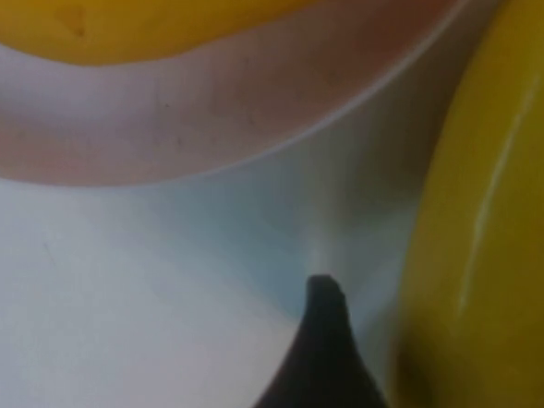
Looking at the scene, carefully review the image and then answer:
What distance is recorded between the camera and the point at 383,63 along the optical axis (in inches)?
4.57

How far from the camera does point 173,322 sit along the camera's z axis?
0.13m

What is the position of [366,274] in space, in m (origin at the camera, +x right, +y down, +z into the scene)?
(0.022, 0.017, 0.131)

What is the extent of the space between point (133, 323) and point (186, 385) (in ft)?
0.06

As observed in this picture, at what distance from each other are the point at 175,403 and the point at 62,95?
78 millimetres

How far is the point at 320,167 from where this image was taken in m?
0.13

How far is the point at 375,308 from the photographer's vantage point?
0.430ft

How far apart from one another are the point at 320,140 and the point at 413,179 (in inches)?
0.92

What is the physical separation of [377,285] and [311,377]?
0.191ft

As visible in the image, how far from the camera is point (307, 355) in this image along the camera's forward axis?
0.08 m

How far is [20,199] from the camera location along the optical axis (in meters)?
0.14

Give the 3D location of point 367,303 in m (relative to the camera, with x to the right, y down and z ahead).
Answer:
(0.022, 0.023, 0.131)

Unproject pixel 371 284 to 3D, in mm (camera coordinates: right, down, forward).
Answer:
(23, 19, 131)

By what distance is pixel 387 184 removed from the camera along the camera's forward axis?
131mm

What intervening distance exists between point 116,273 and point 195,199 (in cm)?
2.6

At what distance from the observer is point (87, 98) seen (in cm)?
12.9

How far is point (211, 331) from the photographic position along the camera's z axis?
0.13m

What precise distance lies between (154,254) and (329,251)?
0.04 m
